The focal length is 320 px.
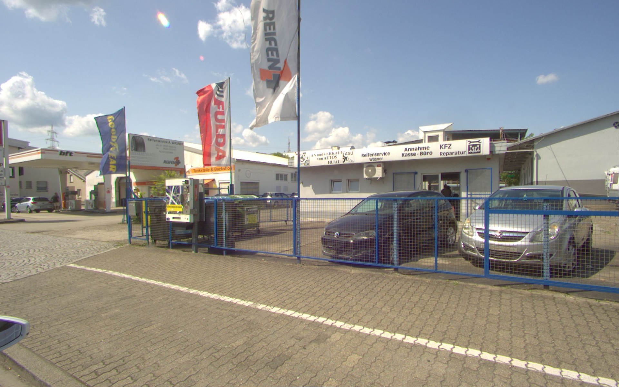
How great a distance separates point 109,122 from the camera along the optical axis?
16.9m

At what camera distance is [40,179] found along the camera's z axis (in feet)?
160

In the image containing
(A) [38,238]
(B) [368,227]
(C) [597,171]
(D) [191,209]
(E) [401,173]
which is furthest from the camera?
(C) [597,171]

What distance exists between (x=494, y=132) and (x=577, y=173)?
46.4m

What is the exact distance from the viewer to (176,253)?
7530mm

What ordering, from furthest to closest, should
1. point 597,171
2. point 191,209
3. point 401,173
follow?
point 597,171, point 401,173, point 191,209

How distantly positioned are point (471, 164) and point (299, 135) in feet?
31.7

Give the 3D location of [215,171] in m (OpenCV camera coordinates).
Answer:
(-9.33, -2.63, 31.41)

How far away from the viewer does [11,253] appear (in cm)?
820

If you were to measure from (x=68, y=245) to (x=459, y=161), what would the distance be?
46.6 ft

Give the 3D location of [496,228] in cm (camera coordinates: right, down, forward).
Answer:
(308, 46, 524)

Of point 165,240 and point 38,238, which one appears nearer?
point 165,240

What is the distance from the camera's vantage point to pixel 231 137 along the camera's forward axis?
13142 mm

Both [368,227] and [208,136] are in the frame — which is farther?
[208,136]

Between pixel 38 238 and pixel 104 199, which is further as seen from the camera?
pixel 104 199

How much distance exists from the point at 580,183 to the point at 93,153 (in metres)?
40.8

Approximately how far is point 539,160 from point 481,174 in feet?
65.2

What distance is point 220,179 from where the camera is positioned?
102 ft

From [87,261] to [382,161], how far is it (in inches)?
447

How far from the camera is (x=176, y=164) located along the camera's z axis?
10811 millimetres

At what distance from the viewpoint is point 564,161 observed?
26712 millimetres

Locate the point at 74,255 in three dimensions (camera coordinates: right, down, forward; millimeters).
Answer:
(-5799, 1317, 7791)

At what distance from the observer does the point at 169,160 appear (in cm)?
1057
